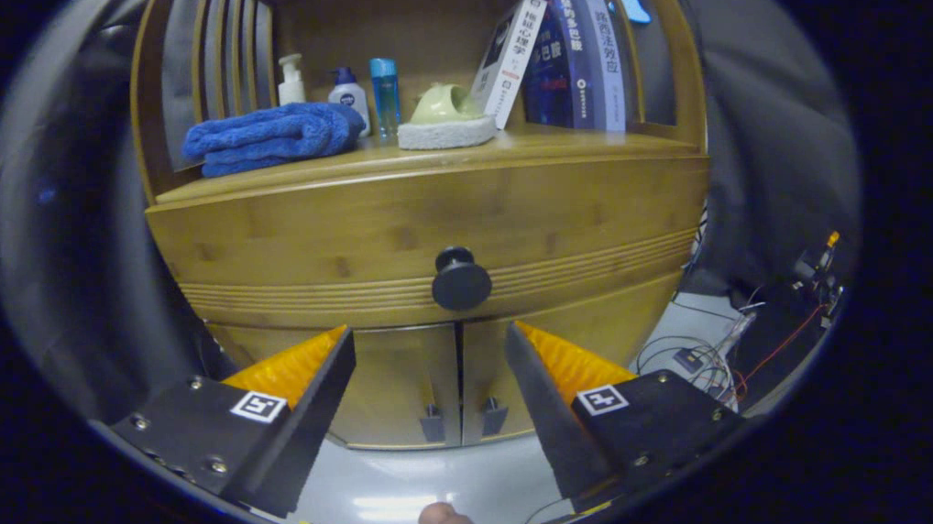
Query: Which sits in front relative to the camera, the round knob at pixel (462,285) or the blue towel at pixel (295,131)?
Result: the round knob
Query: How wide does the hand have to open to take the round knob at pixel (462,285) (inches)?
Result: 1.5 inches
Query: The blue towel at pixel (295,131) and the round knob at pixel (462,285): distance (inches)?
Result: 7.9 inches
